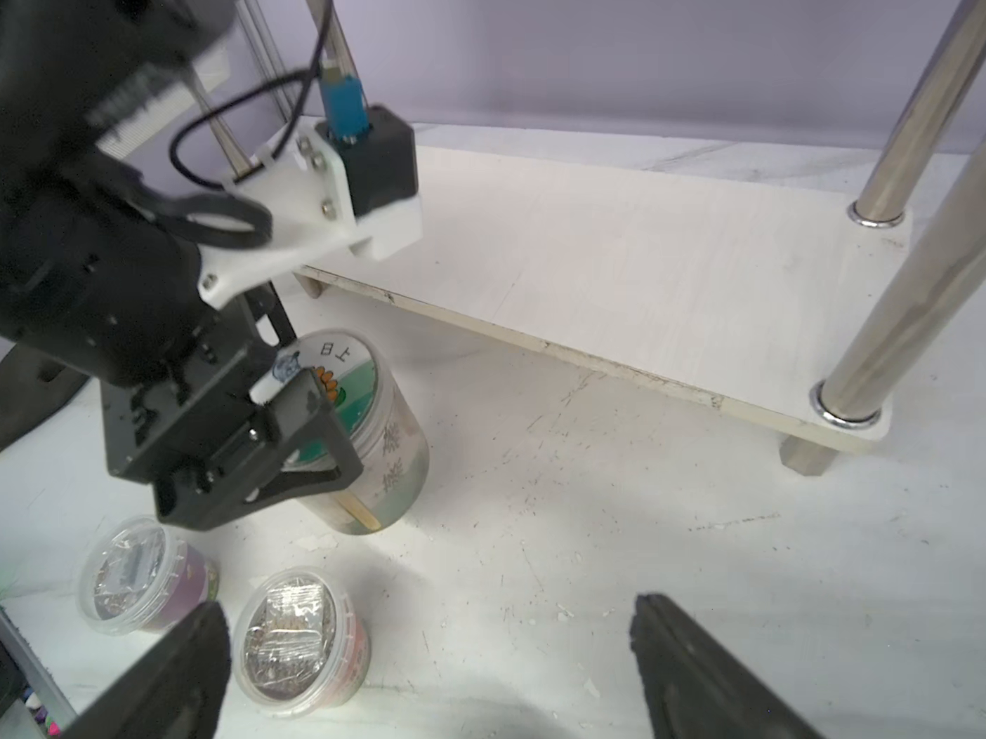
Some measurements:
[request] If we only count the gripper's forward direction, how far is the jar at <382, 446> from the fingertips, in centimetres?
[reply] The jar at <382, 446> is 13.5 cm ahead.
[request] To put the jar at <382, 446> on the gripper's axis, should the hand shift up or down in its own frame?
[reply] Move the gripper down.
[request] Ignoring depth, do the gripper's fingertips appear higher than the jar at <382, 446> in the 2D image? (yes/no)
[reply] No.
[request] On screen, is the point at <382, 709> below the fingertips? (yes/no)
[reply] Yes.
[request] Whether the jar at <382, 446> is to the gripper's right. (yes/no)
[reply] no
